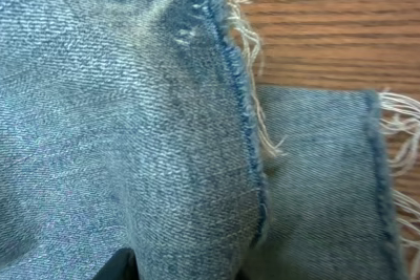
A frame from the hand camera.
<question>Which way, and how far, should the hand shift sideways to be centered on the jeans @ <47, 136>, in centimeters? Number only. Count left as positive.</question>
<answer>3.9</answer>
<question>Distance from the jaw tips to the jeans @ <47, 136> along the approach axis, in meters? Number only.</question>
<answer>0.027</answer>
